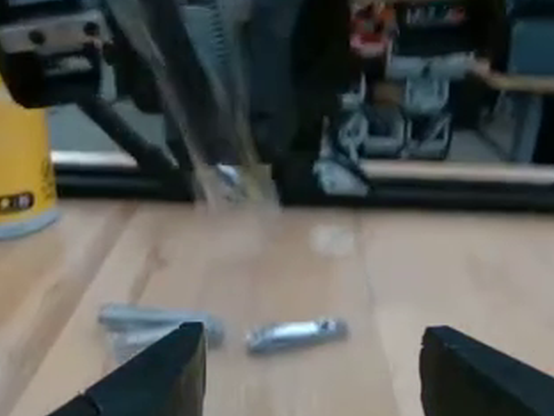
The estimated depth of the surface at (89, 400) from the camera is 7 centimetres.
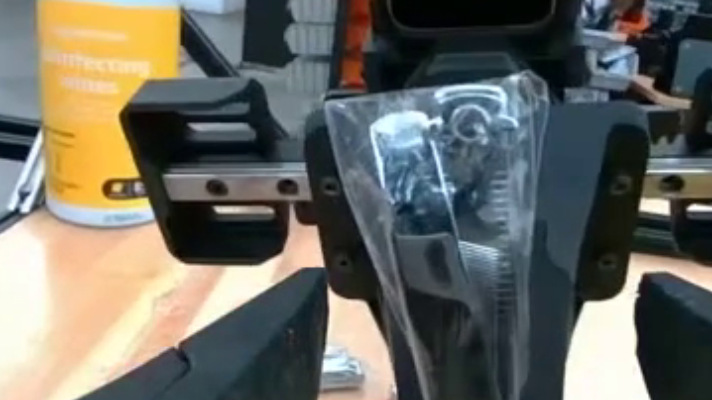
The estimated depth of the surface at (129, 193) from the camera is 55 centimetres.
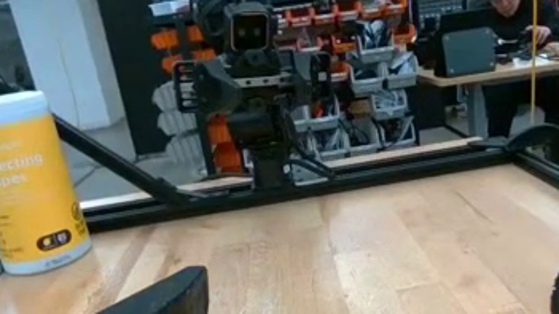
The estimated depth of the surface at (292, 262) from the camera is 56 centimetres.
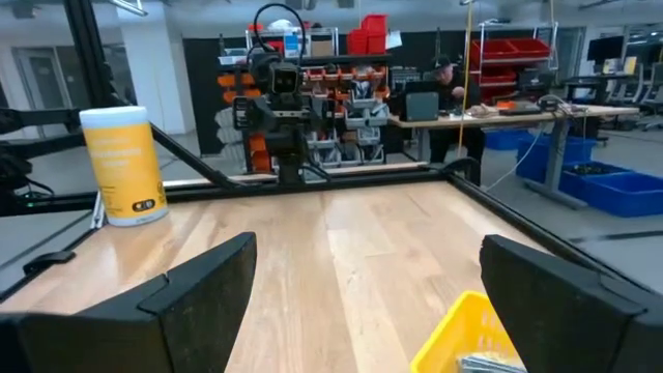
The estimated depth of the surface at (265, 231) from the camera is 58 centimetres.
